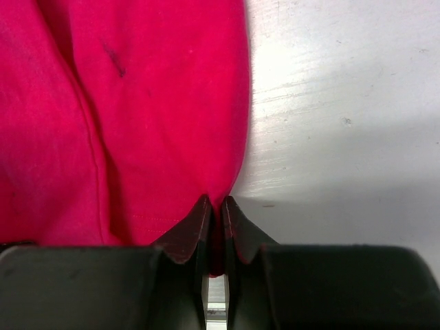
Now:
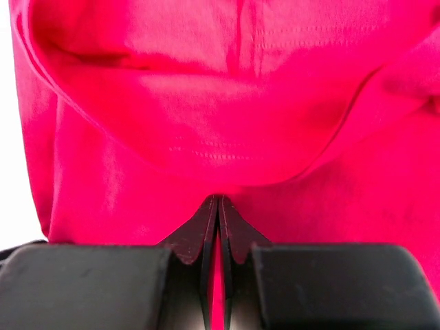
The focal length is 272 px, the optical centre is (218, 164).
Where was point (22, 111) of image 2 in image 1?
out of view
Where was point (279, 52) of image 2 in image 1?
out of view
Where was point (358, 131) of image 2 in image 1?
out of view
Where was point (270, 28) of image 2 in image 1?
out of view
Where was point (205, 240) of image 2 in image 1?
on the gripper
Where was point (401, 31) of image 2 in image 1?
out of view
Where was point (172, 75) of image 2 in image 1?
out of view
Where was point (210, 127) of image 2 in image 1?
out of view
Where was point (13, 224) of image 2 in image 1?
out of view
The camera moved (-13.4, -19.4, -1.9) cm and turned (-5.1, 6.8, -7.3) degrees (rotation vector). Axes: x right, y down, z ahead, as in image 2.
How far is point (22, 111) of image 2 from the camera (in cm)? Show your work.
Same point in image 1: out of view, so can't triangulate
Estimated depth ~ 15.0 cm
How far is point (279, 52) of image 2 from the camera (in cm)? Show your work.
Same point in image 1: out of view, so can't triangulate
Estimated depth ~ 12.2 cm
